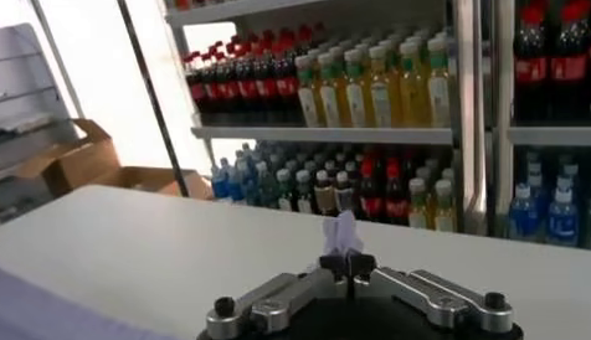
What's the z-distance of the spot at (489, 50) from the camera?
A. 1.37 m B. 0.75 m C. 0.42 m D. 2.47 m
B.
What's the z-distance of the spot at (239, 31) from the camera?
A. 0.36 m B. 0.75 m C. 0.18 m D. 1.56 m
D.
What's the z-distance of the spot at (134, 13) from the camera?
A. 3.70 m B. 2.31 m
B.
